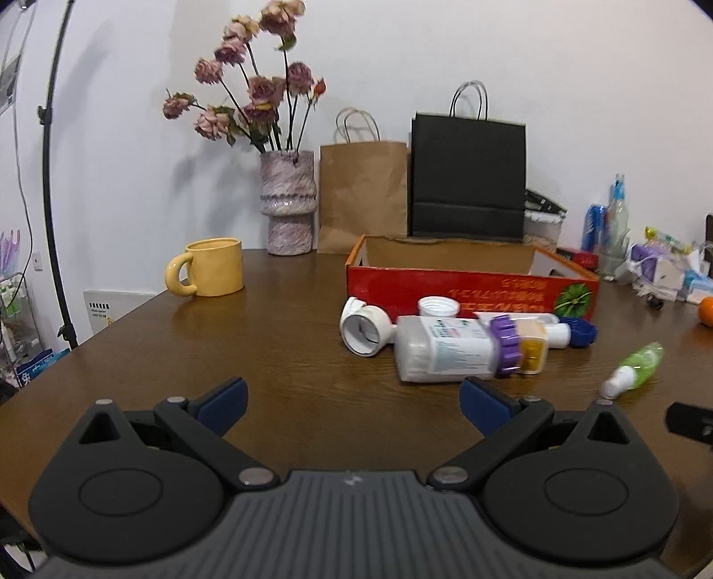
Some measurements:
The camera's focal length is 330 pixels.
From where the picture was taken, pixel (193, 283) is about 0.478 m away.
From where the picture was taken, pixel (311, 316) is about 0.418 m away.
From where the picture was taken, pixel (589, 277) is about 0.356 m away.
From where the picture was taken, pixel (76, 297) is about 1.007 m away.
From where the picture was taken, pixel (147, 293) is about 0.952 m away.
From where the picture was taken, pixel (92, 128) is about 0.777 m away.
